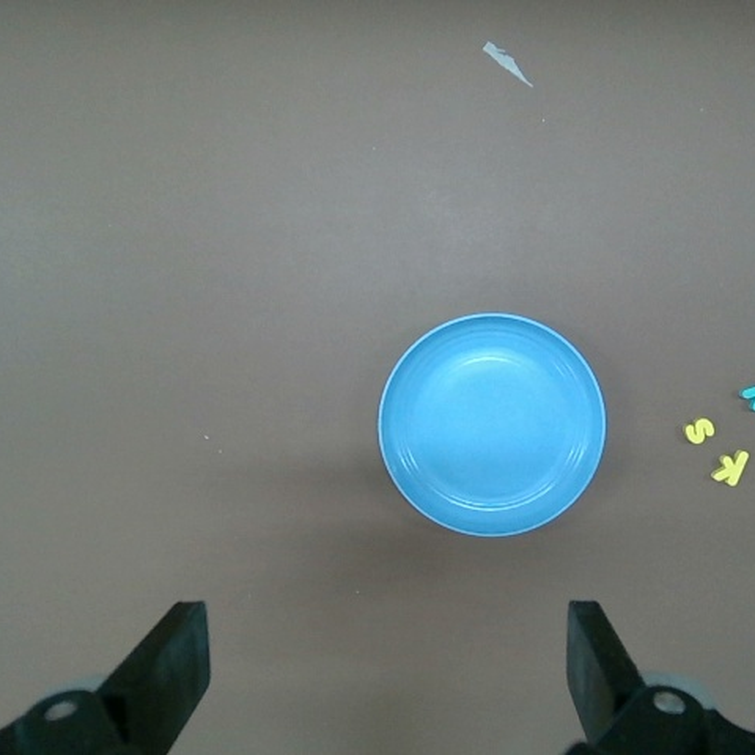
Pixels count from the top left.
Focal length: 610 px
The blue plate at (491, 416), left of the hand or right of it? Right
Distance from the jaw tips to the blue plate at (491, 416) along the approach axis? 38.6 cm
